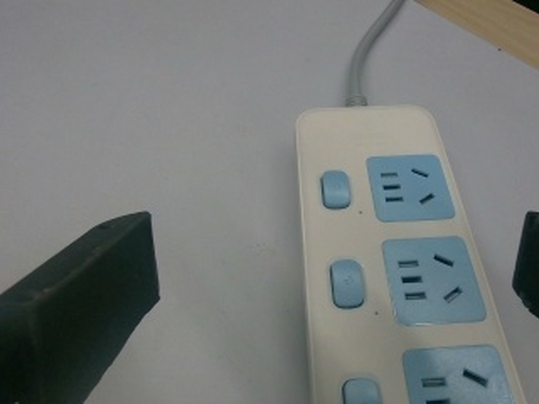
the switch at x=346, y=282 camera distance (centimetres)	14
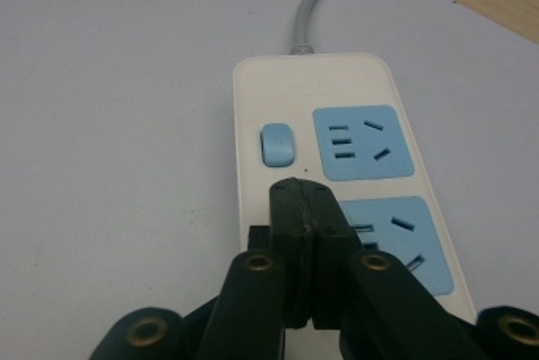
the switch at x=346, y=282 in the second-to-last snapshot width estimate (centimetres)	1
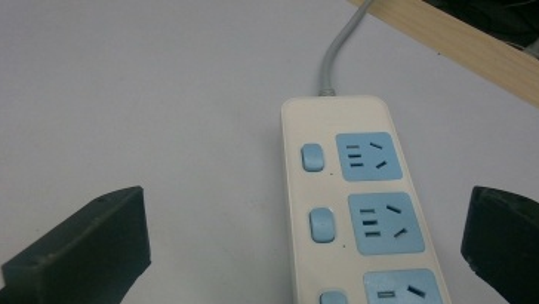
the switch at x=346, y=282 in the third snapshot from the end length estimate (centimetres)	2
